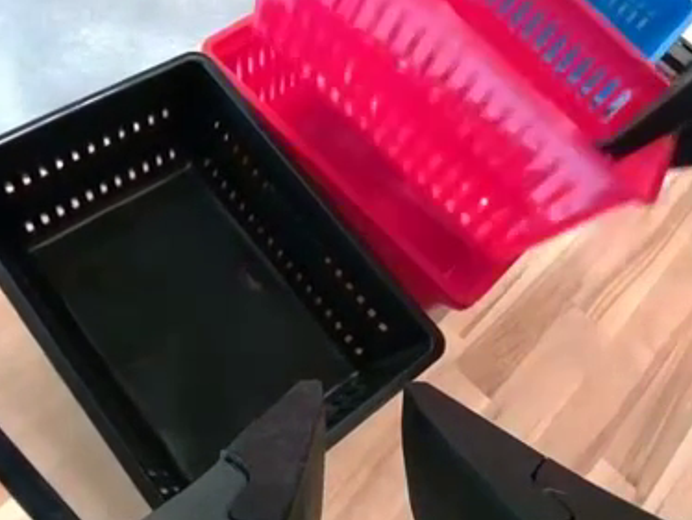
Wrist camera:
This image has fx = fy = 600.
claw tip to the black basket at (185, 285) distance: 168 mm
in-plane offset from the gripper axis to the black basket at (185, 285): left: 68 mm, then down: 25 mm
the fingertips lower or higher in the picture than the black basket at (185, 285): lower
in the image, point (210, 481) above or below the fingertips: below
